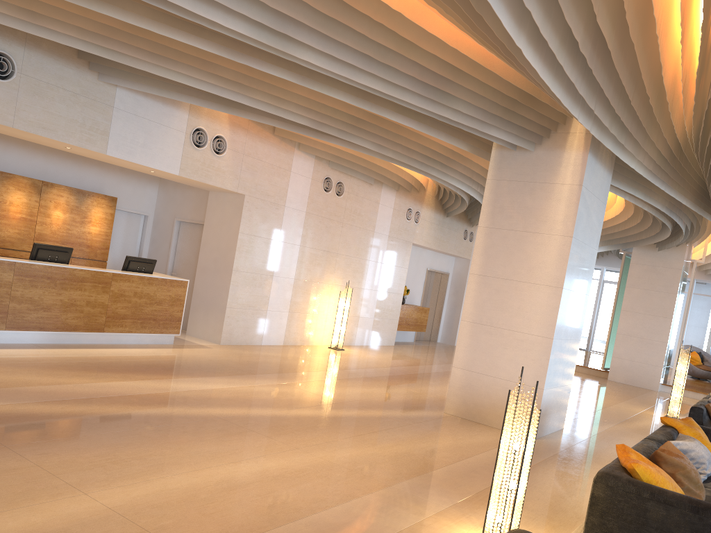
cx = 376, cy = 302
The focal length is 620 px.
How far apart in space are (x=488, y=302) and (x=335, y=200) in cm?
550

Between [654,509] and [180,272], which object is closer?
[654,509]

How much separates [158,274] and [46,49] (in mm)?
3795

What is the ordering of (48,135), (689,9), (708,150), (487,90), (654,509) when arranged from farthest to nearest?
1. (708,150)
2. (48,135)
3. (487,90)
4. (689,9)
5. (654,509)

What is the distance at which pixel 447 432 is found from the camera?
7.10 metres

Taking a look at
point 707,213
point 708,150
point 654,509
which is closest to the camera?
point 654,509

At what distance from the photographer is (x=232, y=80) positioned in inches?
300

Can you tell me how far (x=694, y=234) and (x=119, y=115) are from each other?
1244 cm

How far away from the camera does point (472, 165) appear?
35.2 ft

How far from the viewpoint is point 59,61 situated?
7.56 m

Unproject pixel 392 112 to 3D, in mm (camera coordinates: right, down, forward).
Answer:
(189, -2272, 7362)

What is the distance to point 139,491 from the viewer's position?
12.9 ft

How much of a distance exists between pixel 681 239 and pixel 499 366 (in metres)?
7.56

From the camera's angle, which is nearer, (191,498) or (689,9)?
(191,498)

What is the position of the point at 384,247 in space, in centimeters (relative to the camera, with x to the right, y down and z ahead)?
(17, -127, 1427)

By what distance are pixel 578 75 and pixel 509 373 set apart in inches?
144

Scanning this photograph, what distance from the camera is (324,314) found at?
42.1 feet

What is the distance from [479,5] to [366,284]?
32.0 ft

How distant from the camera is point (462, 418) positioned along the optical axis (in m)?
7.98

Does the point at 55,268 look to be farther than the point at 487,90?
Yes

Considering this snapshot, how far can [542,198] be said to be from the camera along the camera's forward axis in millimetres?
7620

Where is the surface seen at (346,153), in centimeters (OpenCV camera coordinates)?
(-59, -286, 1185)

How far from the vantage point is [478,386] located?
7929mm
